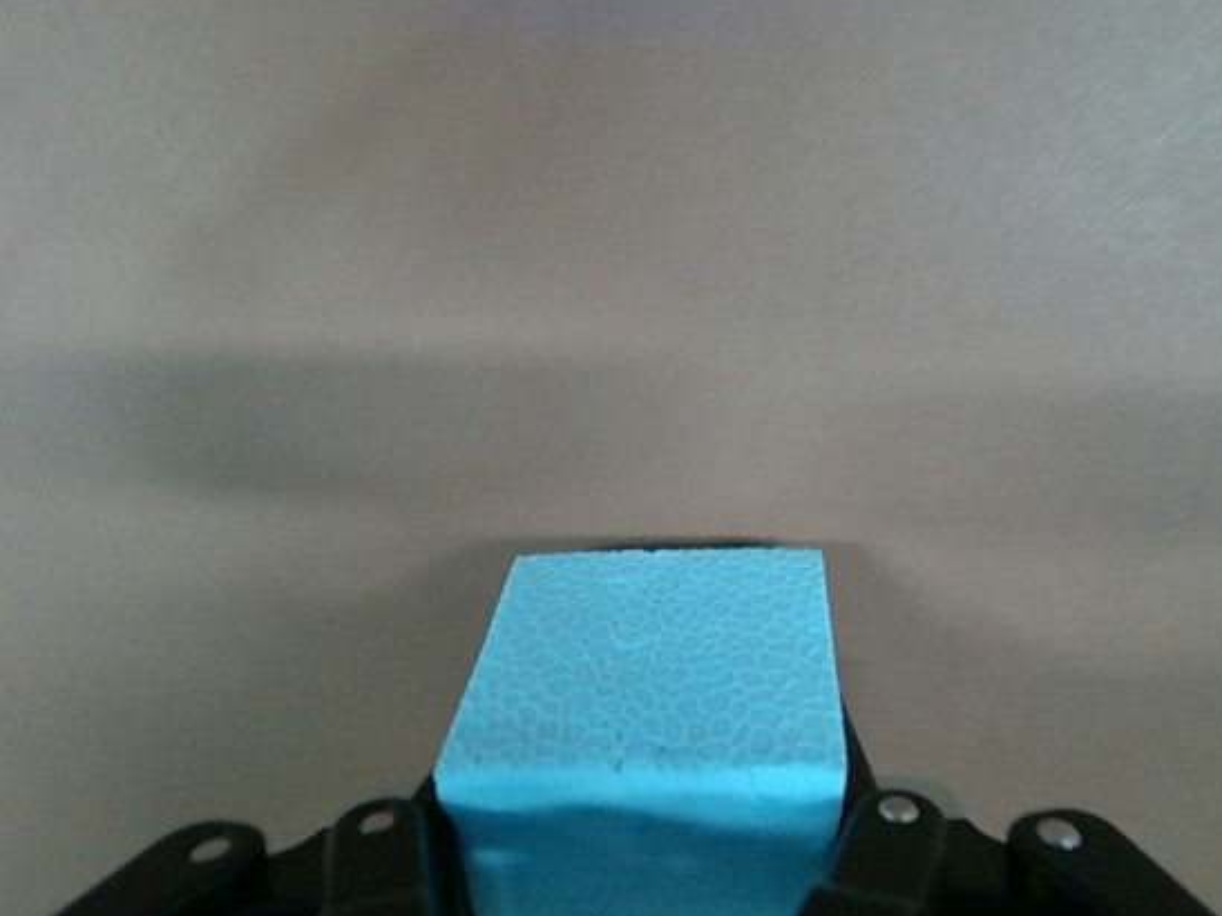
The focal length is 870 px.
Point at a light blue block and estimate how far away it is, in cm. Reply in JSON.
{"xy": [642, 765], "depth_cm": 11.6}
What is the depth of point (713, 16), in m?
0.17
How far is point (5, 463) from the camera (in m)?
0.20
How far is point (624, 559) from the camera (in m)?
0.17
